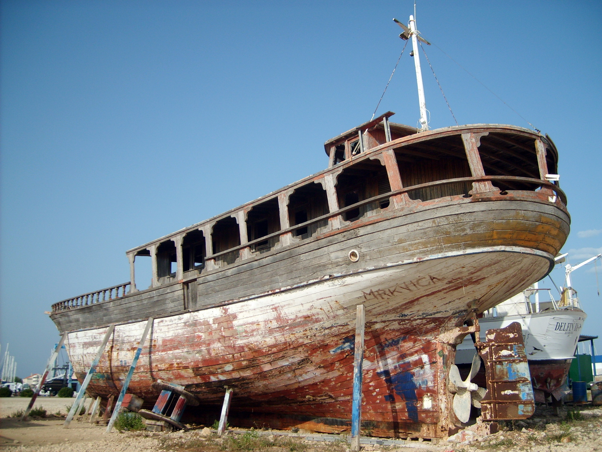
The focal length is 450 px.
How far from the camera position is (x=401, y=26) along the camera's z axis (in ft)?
42.4

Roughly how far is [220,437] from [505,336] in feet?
21.0

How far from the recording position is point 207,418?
1250 centimetres

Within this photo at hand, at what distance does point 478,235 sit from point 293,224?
17.2ft

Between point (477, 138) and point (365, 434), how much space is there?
20.5ft

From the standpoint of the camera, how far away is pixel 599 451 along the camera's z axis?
762 centimetres

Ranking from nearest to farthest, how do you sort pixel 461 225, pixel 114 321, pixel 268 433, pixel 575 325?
pixel 461 225 → pixel 268 433 → pixel 114 321 → pixel 575 325

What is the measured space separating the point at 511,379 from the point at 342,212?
15.3ft

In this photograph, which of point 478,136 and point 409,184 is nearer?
point 478,136

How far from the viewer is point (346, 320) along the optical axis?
8.95 metres

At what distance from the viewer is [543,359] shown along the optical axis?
15938mm

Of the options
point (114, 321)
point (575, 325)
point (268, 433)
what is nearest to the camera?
point (268, 433)

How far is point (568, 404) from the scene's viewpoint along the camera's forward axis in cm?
1648

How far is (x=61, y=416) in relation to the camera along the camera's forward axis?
16.1m

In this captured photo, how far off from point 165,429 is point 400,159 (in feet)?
28.3

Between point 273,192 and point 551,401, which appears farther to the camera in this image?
point 551,401

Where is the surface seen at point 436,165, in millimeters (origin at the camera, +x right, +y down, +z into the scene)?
(3030, -1340, 10117)

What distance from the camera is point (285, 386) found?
10.1 meters

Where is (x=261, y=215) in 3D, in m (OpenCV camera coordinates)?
(-1.09, -0.30, 12.64)

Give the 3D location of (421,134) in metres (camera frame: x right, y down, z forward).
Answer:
(2.20, -1.67, 8.27)

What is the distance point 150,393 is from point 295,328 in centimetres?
584

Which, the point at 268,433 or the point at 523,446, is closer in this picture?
the point at 523,446

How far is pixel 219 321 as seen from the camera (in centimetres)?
1046
